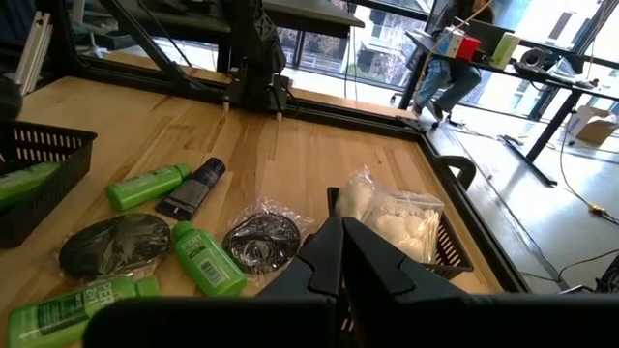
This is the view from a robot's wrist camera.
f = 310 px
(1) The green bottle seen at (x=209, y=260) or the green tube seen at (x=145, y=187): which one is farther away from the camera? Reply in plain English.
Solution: Checking the green bottle seen at (x=209, y=260) against the green tube seen at (x=145, y=187), the farther from the camera turns out to be the green tube.
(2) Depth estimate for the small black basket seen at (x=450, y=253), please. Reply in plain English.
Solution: Looking through the camera, the small black basket seen at (x=450, y=253) is about 36.8cm away.
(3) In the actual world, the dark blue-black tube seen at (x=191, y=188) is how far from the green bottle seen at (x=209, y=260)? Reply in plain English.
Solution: Going straight from the dark blue-black tube seen at (x=191, y=188) to the green bottle seen at (x=209, y=260) covers 11.8cm.
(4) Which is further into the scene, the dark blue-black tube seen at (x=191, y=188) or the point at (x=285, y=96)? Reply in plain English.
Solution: In terms of distance to the camera, between the dark blue-black tube seen at (x=191, y=188) and the point at (x=285, y=96) the larger belongs to the point at (x=285, y=96).
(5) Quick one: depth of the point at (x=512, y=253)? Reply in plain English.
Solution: The point at (x=512, y=253) has a depth from the camera of 177.0cm.
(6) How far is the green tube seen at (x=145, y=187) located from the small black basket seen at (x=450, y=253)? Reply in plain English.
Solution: In the real scene, the green tube seen at (x=145, y=187) and the small black basket seen at (x=450, y=253) are separated by 36.8cm, point to point.
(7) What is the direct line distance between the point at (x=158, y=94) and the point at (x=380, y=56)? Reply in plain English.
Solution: The direct distance between the point at (x=158, y=94) and the point at (x=380, y=56) works out to 314.6cm.
